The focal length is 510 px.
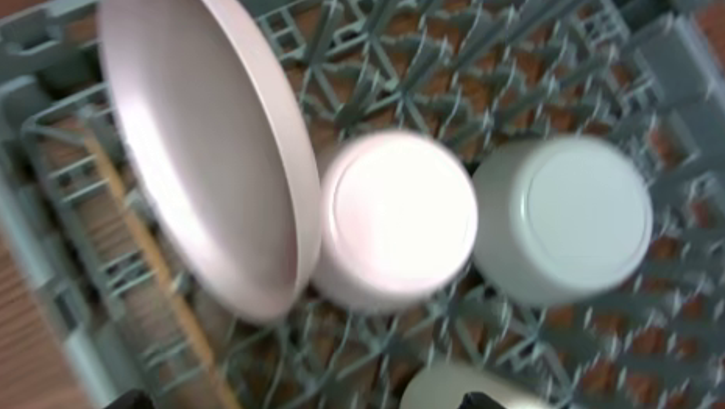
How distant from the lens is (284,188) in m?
0.19

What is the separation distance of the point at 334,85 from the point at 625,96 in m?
0.24

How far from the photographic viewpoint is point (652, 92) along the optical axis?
0.44 m

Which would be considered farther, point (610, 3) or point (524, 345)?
point (610, 3)

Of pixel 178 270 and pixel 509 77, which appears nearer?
pixel 178 270

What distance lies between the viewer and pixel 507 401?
0.27 metres

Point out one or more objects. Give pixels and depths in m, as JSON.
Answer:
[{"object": "pale pink plate", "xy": [206, 139], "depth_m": 0.269}, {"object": "white bowl", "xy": [563, 220], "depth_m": 0.321}, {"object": "thin wooden stick", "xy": [186, 317], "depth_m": 0.334}, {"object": "small whitish cup", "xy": [443, 403], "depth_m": 0.298}]

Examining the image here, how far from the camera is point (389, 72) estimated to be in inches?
15.60

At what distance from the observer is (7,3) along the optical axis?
355 mm

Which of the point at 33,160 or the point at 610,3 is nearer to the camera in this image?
the point at 33,160

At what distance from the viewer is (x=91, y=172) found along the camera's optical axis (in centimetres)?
33.7

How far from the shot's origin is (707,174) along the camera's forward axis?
1.404ft

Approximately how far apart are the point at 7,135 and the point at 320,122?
0.695 ft

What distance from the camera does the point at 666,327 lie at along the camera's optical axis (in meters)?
0.41

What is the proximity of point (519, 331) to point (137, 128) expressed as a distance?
30.5 centimetres

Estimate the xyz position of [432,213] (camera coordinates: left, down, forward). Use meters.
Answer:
(-0.040, 0.005, 0.304)

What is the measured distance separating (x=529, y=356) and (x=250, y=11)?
0.33 metres

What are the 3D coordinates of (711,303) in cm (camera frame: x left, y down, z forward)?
(-26.6, 7.7, 41.5)
